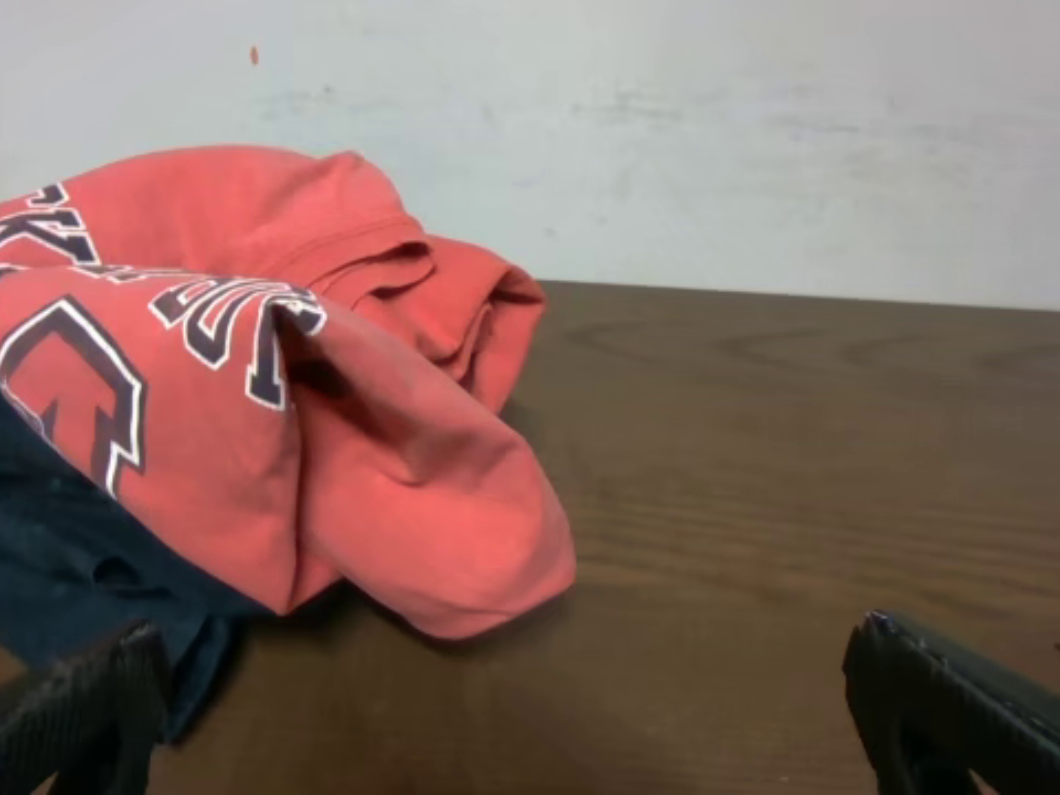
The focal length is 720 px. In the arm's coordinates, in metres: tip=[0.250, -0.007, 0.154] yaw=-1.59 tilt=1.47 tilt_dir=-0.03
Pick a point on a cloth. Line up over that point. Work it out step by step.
Cloth: pixel (47, 564)
Spot straight below the gripper: below the picture
Error right in the picture ≈ -0.158 m
Error up in the picture ≈ 0.123 m
Picture right, in the arm's axes = (cos(yaw), sin(yaw)) = (cos(-1.59), sin(-1.59)) = (-0.019, -1.000)
Picture up, in the arm's axes = (-sin(yaw), cos(yaw)) = (1.000, -0.019)
Move = error right × picture right + error up × picture up = -0.158 × (-0.019, -1.000) + 0.123 × (1.000, -0.019) = (0.126, 0.156) m
Goal = tip + move = (0.250, -0.007) + (0.126, 0.156) = (0.376, 0.149) m
Distance to move = √(0.126² + 0.156²) = 0.201 m
Lined up before moving (within 0.02 m)? 0.201 ≥ 0.02, so no
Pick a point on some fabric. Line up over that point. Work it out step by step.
Fabric: pixel (252, 345)
Spot straight below the gripper: below the picture
Error right in the picture ≈ -0.067 m
Error up in the picture ≈ 0.107 m
Picture right, in the arm's axes = (cos(yaw), sin(yaw)) = (cos(-1.59), sin(-1.59)) = (-0.019, -1.000)
Picture up, in the arm's axes = (-sin(yaw), cos(yaw)) = (1.000, -0.019)
Move = error right × picture right + error up × picture up = -0.067 × (-0.019, -1.000) + 0.107 × (1.000, -0.019) = (0.108, 0.065) m
Goal = tip + move = (0.250, -0.007) + (0.108, 0.065) = (0.358, 0.058) m
Distance to move = √(0.108² + 0.065²) = 0.126 m
Lined up before moving (within 0.02 m)? 0.126 ≥ 0.02, so no
